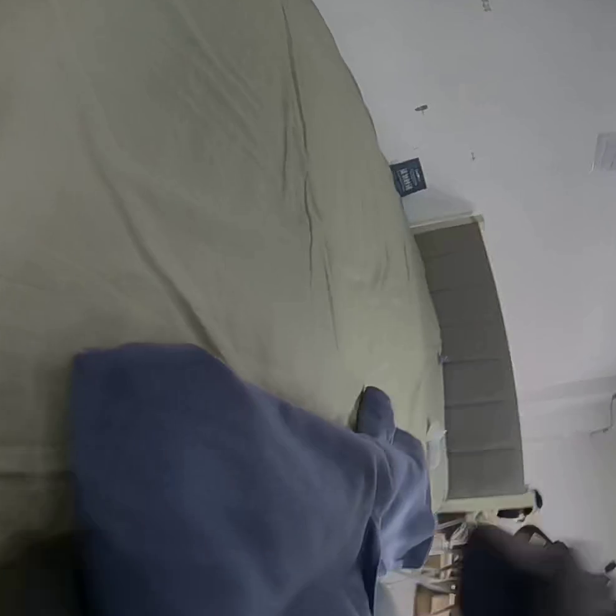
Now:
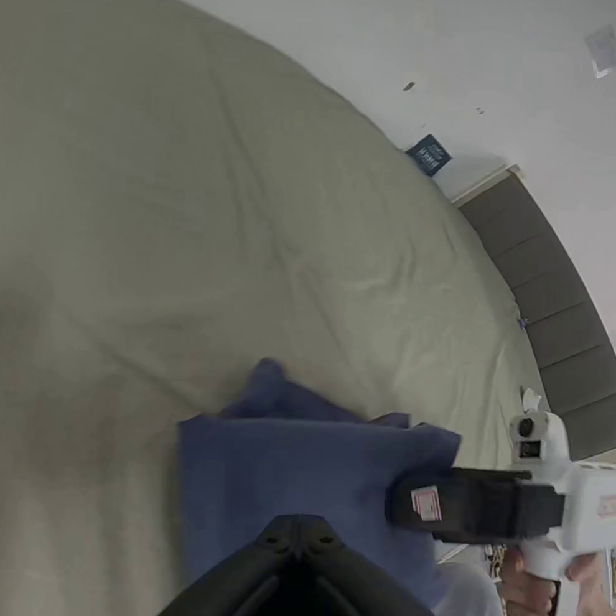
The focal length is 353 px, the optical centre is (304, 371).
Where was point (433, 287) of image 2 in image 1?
[393, 301]
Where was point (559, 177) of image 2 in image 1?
[514, 241]
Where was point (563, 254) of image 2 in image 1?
[497, 310]
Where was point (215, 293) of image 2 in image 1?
[252, 221]
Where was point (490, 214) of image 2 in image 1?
[440, 251]
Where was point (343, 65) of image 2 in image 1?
[373, 63]
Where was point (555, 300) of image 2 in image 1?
[478, 348]
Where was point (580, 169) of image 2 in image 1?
[536, 241]
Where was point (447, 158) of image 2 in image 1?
[422, 186]
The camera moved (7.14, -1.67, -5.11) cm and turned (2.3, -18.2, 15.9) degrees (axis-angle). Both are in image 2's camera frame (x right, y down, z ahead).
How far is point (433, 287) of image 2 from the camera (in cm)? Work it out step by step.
Same point in image 1: (393, 301)
Lens distortion: too large to triangulate
Depth: about 58.3 cm
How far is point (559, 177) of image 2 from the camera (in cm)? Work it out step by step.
Same point in image 1: (514, 241)
Lens distortion: too large to triangulate
Depth: about 124.9 cm
